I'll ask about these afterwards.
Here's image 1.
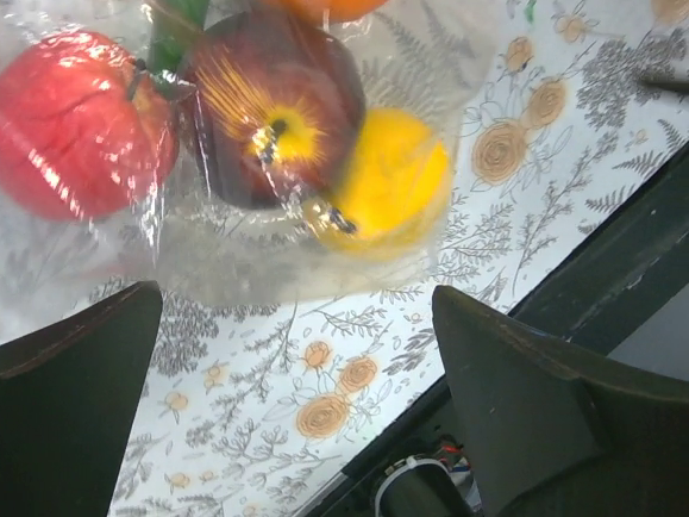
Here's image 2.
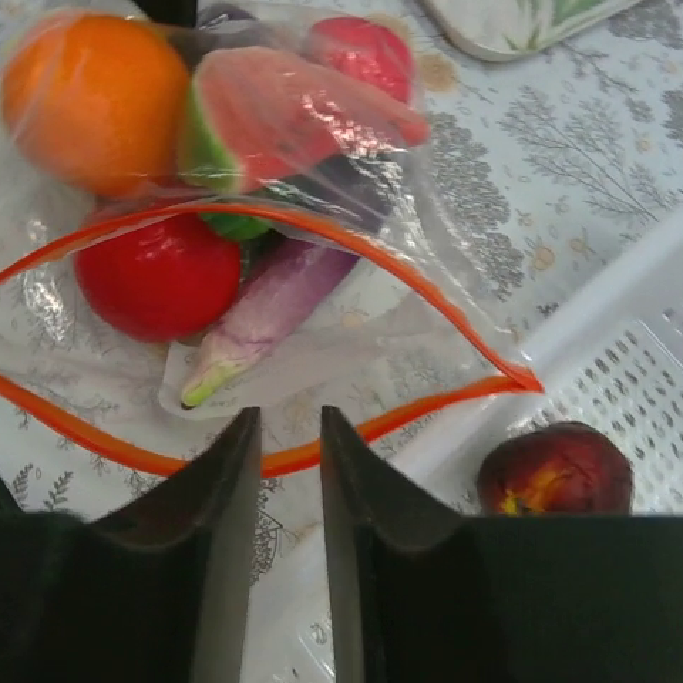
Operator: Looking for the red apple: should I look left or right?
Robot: Right
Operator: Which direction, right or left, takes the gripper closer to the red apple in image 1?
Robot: Left
